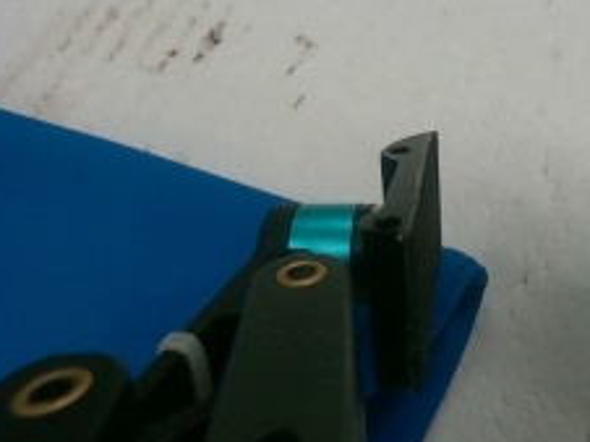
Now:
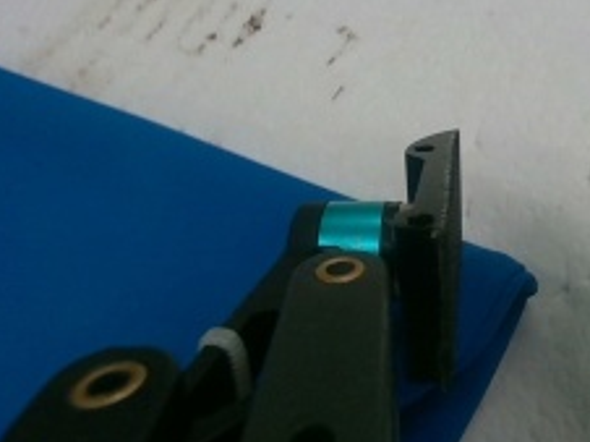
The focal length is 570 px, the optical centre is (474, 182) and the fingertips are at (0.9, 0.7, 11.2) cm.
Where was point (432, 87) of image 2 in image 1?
[389, 91]
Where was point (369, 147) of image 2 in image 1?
[331, 155]
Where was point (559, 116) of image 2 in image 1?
[513, 111]
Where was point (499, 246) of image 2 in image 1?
[457, 243]
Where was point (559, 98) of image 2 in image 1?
[513, 93]
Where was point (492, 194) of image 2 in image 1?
[451, 193]
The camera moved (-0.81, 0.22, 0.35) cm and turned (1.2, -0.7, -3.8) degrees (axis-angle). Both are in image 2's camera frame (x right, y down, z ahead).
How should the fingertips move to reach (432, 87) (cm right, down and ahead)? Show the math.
Match in image 1: (389, 91)
Lens distortion: small
Corrected for the turn = (389, 91) rotated by (-1.2, 0.7, 3.8) degrees = (402, 98)
Parallax in x = 402 − 432 = -30 px
Pixels from centre = 402 − 474 = -72 px
Depth = (focal length × move right − pixels from centre × move ahead) ÷ parallax = (570 × (-0.81) − (-72) × 0.35) ÷ (-30) = (-461.7 − (-25.2)) ÷ (-30) = -436.5 ÷ (-30) = 14.6 cm
Right of the camera = (x − centre x) × depth ÷ focal length = (432 − 474) × 14.6 ÷ 570 = -1.1 cm
Down from the camera = (y − centre y) × depth ÷ focal length = (87 − 182) × 14.6 ÷ 570 = -2.4 cm
From the fingertips = (right, down, depth) − fingertips = (-1.1, -2.4, 14.6) − (0.9, 0.7, 11.2) = (-2.0, -3.1, 3.4) cm
Is that point where the fingertips would close? no
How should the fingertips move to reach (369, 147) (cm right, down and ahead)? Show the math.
Match in image 1: (331, 155)
Lens distortion: small
Corrected for the turn = (331, 155) rotated by (-1.2, 0.7, 3.8) degrees = (340, 158)
Parallax in x = 340 − 369 = -29 px
Pixels from centre = 340 − 474 = -134 px
Depth = (focal length × move right − pixels from centre × move ahead) ÷ parallax = (570 × (-0.81) − (-134) × 0.35) ÷ (-29) = (-461.7 − (-46.9)) ÷ (-29) = -414.8 ÷ (-29) = 14.3 cm
Right of the camera = (x − centre x) × depth ÷ focal length = (369 − 474) × 14.3 ÷ 570 = -2.6 cm
Down from the camera = (y − centre y) × depth ÷ focal length = (147 − 182) × 14.3 ÷ 570 = -0.9 cm
From the fingertips = (right, down, depth) − fingertips = (-2.6, -0.9, 14.3) − (0.9, 0.7, 11.2) = (-3.5, -1.6, 3.1) cm
Is that point where the fingertips would close? no
